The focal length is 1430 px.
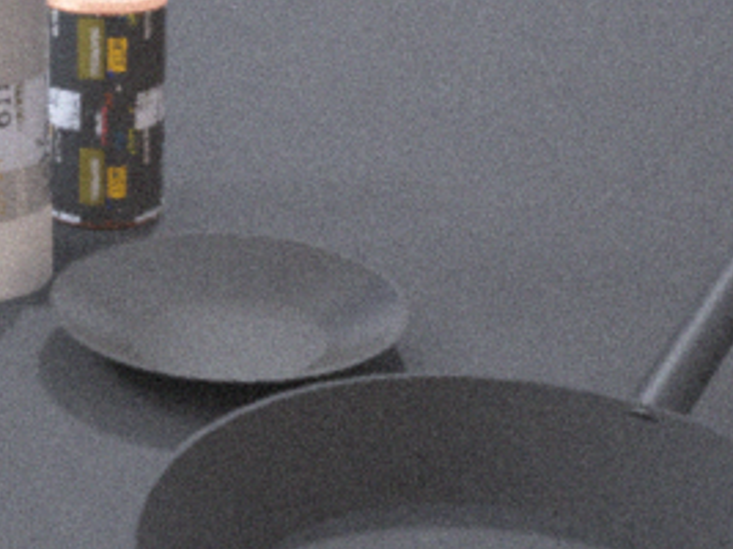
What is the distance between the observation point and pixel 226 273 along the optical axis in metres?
0.702

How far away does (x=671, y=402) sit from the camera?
1.768 feet

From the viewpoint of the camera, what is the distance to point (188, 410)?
592 mm

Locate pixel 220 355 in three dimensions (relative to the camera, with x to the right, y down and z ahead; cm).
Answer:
(-6.5, 3.6, 63.2)

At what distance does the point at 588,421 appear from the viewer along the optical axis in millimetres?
538

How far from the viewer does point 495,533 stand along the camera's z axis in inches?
20.45

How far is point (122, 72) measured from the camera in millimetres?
732

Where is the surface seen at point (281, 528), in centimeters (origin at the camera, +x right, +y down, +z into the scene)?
(-3.0, 9.0, 50.3)

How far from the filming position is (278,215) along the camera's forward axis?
31.81 inches

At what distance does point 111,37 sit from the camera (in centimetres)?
72.3

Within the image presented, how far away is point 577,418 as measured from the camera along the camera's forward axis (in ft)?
1.767
